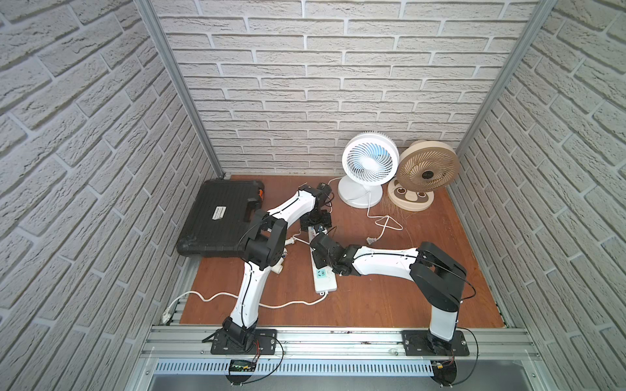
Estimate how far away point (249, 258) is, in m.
0.61
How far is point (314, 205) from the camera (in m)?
0.76
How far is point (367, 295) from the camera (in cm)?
85.5
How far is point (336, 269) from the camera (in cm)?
67.7
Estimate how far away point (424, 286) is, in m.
0.49
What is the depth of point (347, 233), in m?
1.01
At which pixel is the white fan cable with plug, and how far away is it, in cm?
(385, 222), 92.8 cm
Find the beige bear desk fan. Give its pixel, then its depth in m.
(424, 167), 0.919 m
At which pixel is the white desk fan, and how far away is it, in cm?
(369, 160), 90.5 cm
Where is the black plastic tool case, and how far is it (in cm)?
(222, 213), 98.1 cm
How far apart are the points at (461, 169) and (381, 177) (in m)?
0.48
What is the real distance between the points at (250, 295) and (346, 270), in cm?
26.5
